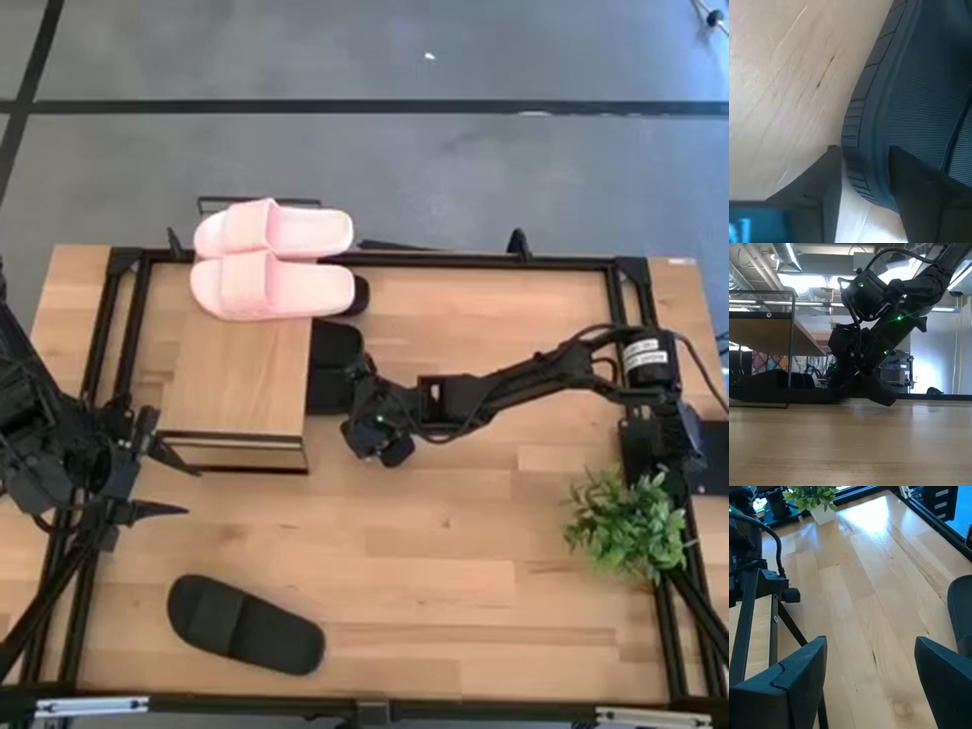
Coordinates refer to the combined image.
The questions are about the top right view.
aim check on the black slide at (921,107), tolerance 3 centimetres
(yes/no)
No
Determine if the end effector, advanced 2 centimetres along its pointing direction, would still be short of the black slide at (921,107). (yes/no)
Yes
